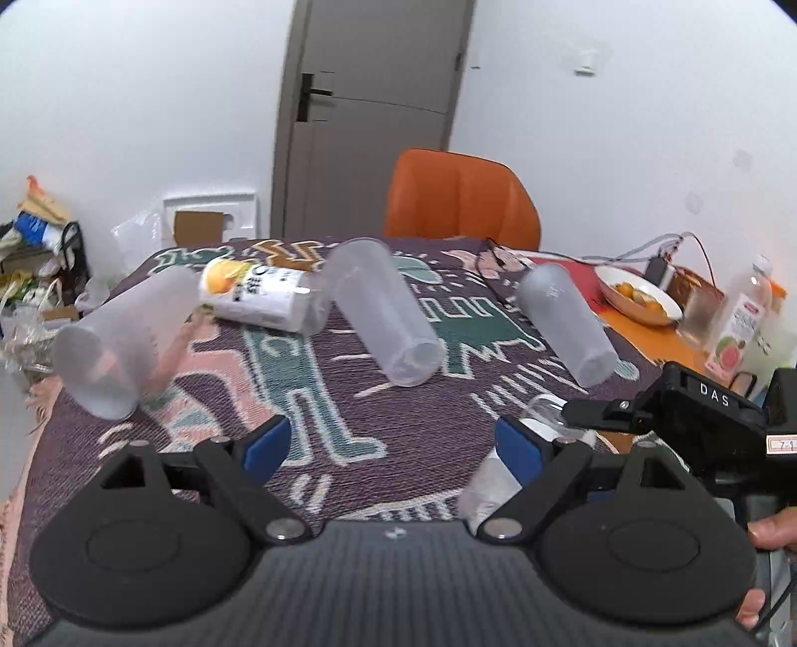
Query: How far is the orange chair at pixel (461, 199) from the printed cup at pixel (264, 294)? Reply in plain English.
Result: Around 75.7 cm, point to point.
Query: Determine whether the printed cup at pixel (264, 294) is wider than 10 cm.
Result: No.
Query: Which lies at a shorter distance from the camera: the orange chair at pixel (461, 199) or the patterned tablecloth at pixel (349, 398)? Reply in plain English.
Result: The patterned tablecloth.
